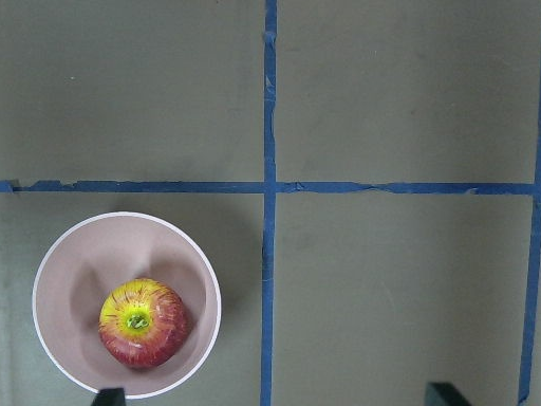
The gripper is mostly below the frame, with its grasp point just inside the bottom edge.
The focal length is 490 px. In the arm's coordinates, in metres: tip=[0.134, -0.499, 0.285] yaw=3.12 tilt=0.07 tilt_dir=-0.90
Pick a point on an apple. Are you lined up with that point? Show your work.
Apple: pixel (143, 315)
Where the gripper would land: (264, 271)
Error right in the image: about -0.097 m
Error up in the image: about -0.025 m
Image right, in the arm's axes = (cos(yaw), sin(yaw)) = (cos(3.12), sin(3.12)) = (-1.000, 0.022)
Image up, in the arm's axes = (-sin(yaw), cos(yaw)) = (-0.022, -1.000)
Move = error right * image right + error up * image up = -0.097 * (-1.000, 0.022) + (-0.025) * (-0.022, -1.000) = (0.098, 0.023) m
New position = tip + move = (0.134, -0.499) + (0.098, 0.023) = (0.232, -0.476) m
Length of the move = sqrt(0.098^2 + 0.023^2) = 0.101 m
Lined up (within 0.02 m)? 0.101 >= 0.02, so no
